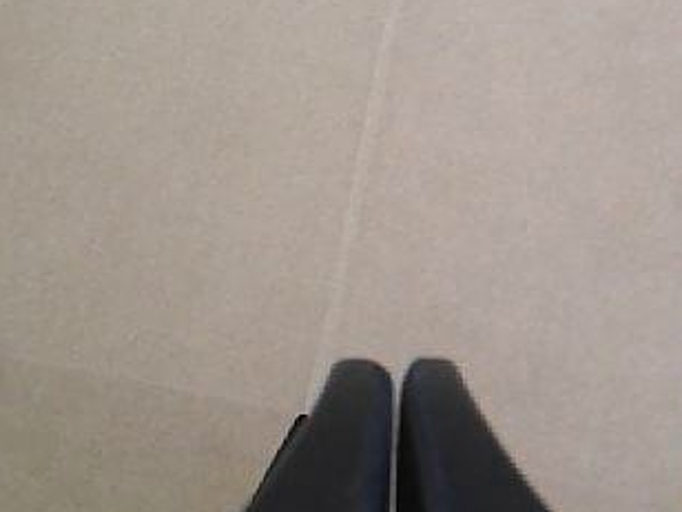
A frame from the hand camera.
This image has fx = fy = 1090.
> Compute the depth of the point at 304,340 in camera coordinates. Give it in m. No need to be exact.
0.29 m or so.
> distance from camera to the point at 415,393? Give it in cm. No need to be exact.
11 cm from the camera.
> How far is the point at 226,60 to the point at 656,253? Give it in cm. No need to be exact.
Straight line: 13 cm.
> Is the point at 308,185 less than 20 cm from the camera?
No
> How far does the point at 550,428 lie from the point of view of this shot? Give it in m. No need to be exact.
Looks like 0.29 m.
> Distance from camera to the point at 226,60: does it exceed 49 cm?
No
